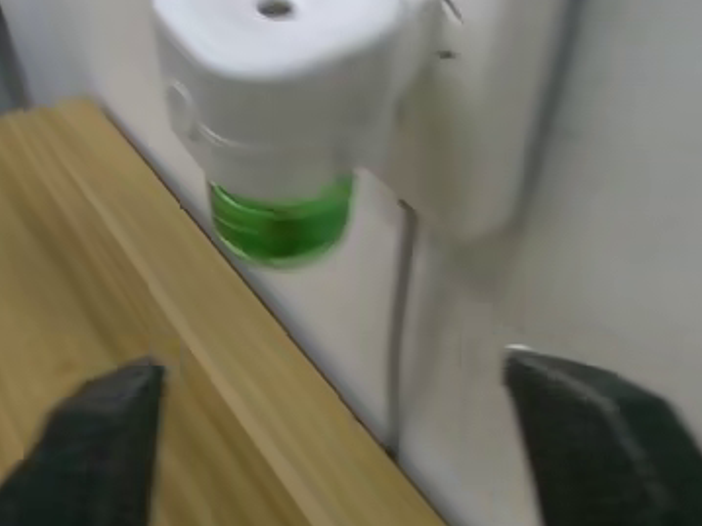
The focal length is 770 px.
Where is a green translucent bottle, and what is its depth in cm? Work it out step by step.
Position in the image: (266, 233)
Edges: (217, 228), (347, 218)
Size in the image = √((347 − 217)² + (228 − 218)²) = 130 px
Real size ≈ 3.8 cm
Depth = focal length × real size ÷ size in the image = 770 × 3.8 ÷ 130 = 22.5 cm
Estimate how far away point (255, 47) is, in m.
0.17
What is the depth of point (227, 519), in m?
0.36
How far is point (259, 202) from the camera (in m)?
0.20
